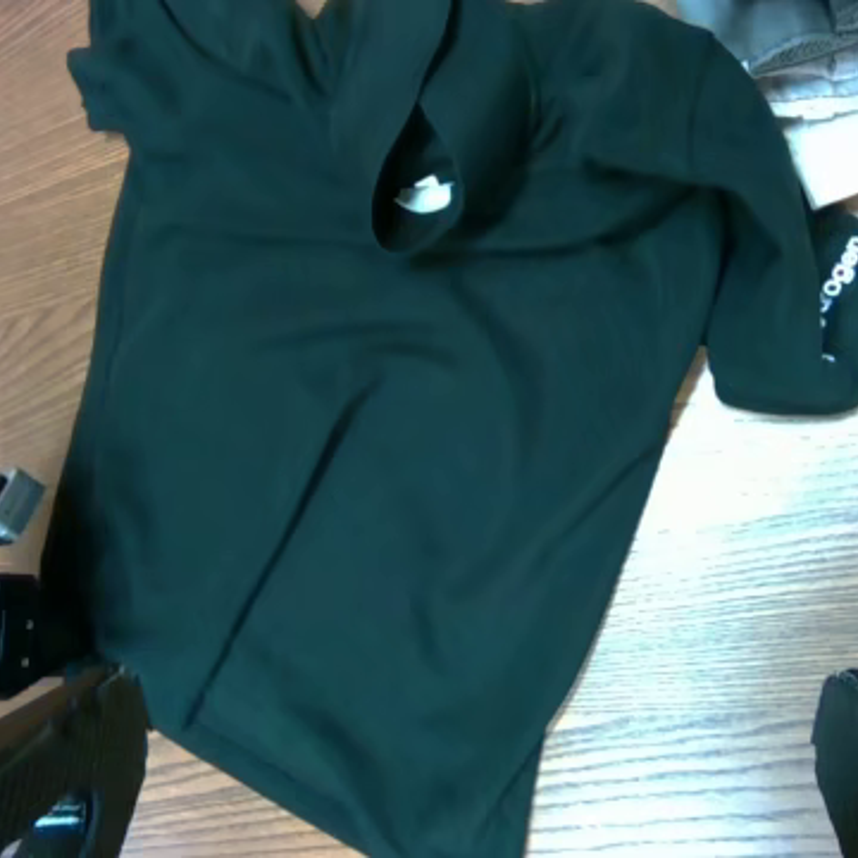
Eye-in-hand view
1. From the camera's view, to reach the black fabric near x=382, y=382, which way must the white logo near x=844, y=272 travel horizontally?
left
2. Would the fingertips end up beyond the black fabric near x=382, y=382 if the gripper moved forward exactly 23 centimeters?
no
